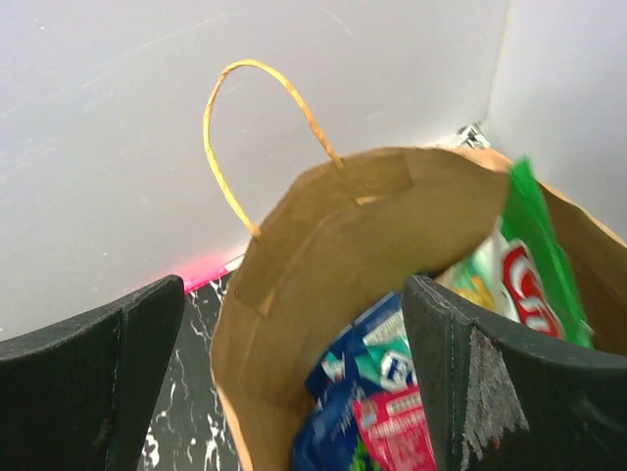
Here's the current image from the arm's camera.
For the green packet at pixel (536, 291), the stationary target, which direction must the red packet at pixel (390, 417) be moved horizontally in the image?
right
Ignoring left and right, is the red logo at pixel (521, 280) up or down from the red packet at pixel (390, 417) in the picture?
up
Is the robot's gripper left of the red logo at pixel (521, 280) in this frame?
yes
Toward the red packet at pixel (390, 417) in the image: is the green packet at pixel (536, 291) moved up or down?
down
